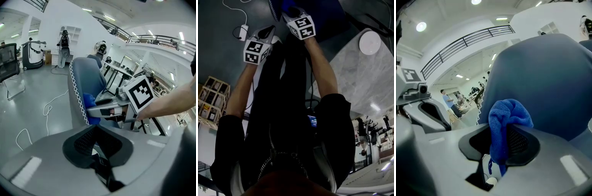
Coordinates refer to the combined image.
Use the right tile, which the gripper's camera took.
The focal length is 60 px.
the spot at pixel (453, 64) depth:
2.37 m
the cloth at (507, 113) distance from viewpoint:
0.08 m
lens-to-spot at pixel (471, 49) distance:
2.32 m
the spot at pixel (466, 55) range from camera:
2.37 m
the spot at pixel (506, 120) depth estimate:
0.08 m
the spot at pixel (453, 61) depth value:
2.34 m
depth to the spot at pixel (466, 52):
2.32 m
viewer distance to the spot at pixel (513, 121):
0.09 m
